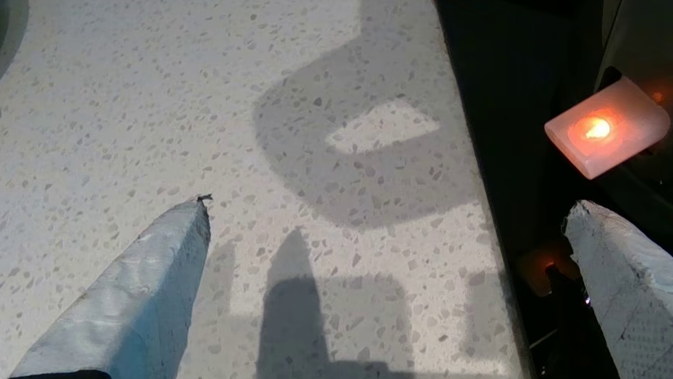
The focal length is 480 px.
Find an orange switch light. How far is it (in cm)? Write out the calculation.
Pixel: (618, 123)
Edges: (590, 96), (627, 158)
Span in pixels = sqrt((627 - 590)**2 + (158 - 96)**2) = 72 px
Real span ~ 1.7 cm
Depth = focal length * real span / span in pixels = 480 * 1.7 / 72 = 11.3 cm
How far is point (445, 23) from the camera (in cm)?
20.2
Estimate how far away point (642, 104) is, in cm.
10.7
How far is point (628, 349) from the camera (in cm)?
9.4
